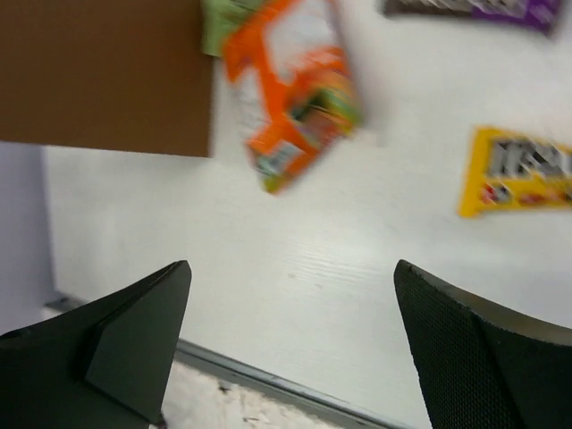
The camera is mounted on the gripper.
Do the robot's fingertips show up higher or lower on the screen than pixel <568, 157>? Lower
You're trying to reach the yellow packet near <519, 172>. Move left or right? Right
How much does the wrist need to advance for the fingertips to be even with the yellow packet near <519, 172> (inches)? 3 in
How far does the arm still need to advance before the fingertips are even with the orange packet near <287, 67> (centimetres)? 19 cm
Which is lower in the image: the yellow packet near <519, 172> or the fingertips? The fingertips
